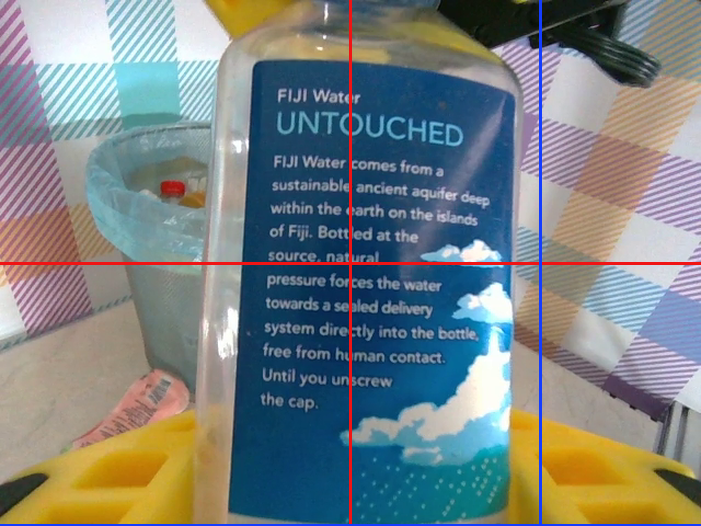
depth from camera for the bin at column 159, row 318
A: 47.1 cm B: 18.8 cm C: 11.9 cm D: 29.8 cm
A
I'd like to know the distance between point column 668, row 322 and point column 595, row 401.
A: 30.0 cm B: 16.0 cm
B
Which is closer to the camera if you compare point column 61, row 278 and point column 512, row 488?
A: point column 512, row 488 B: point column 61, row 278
A
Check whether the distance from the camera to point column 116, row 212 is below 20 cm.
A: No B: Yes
A
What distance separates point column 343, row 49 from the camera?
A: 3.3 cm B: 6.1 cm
B
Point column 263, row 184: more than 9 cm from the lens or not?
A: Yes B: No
B
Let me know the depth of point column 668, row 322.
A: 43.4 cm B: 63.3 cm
B
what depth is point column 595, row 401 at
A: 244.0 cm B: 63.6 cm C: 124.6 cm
B
